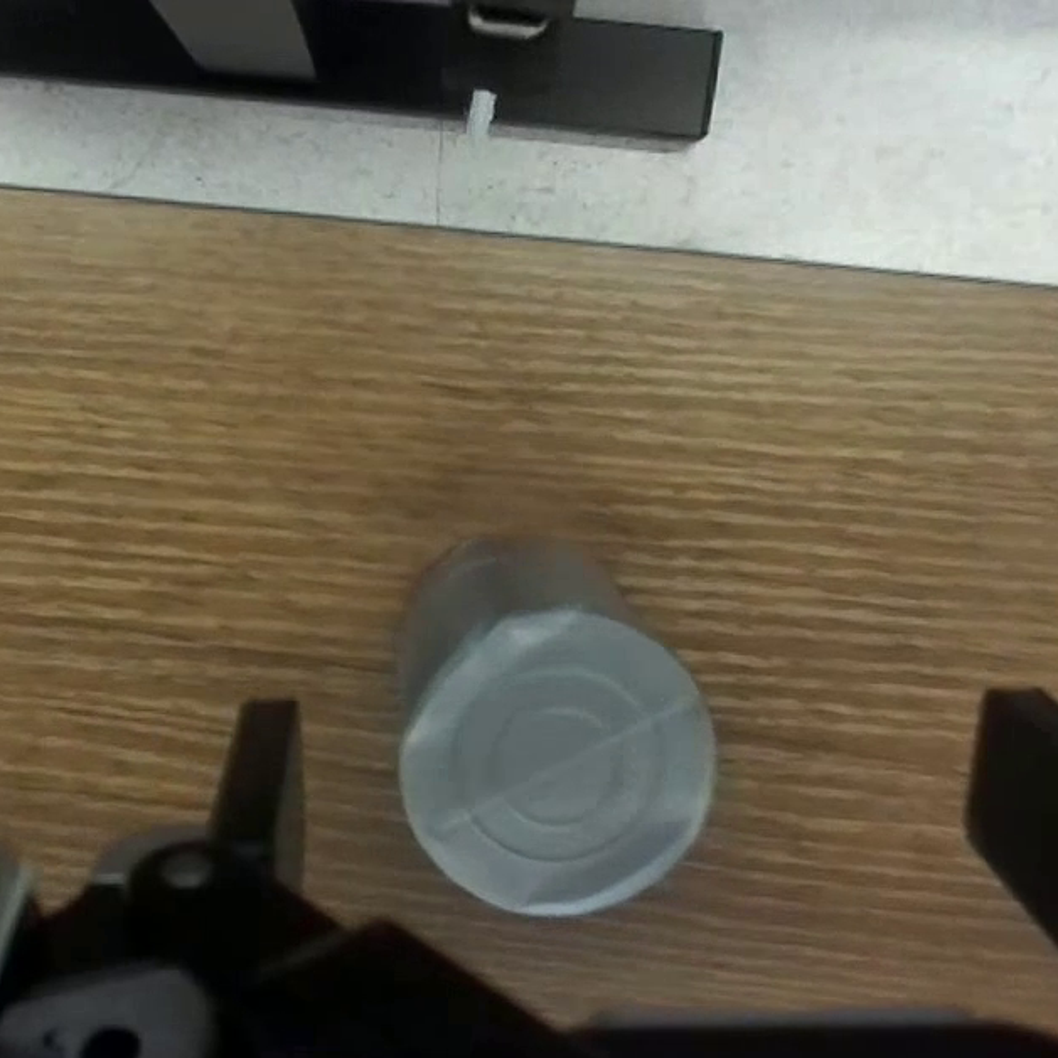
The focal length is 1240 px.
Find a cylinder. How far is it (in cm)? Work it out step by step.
Position in the image: (560, 726)
Endpoints: (405, 730), (710, 721)
Apparent size = √((710 − 405)² + (730 − 721)²) = 305 px
Real size ≈ 4.3 cm
Distance from the camera = focal length × real size / apparent size = 1240 × 4.3 / 305 = 17.5 cm
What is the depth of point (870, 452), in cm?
22.5
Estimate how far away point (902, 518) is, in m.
0.23
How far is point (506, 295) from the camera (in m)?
0.22
